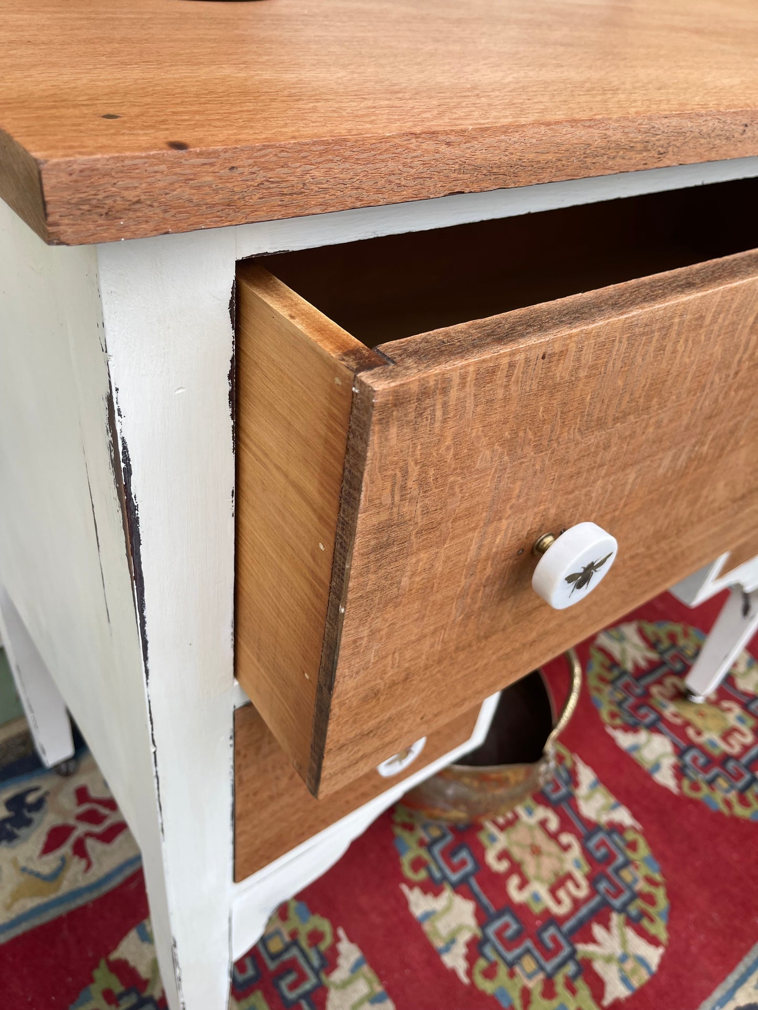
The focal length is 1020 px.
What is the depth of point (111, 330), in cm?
37.7
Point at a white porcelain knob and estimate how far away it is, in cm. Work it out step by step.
Pixel: (574, 565)
Endpoints: (543, 599), (605, 530)
Size in the image = sqrt((605 - 543)^2 + (599 - 530)^2) = 93 px
True size ≈ 4.0 cm
Distance = focal length * true size / size in the image = 1020 * 4.0 / 93 = 43.9 cm
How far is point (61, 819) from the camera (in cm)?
94.6
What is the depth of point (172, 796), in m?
0.52
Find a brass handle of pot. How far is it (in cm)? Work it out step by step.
Pixel: (569, 699)
Endpoints: (551, 752), (575, 650)
Size in the image = sqrt((575 - 551)^2 + (752 - 650)^2) = 105 px
True size ≈ 10.7 cm
Distance = focal length * true size / size in the image = 1020 * 10.7 / 105 = 103.9 cm
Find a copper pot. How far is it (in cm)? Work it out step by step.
Pixel: (493, 780)
Endpoints: (427, 818), (580, 689)
Size in the image = sqrt((580 - 427)^2 + (818 - 689)^2) = 200 px
True size ≈ 18.9 cm
Distance = focal length * true size / size in the image = 1020 * 18.9 / 200 = 96.4 cm
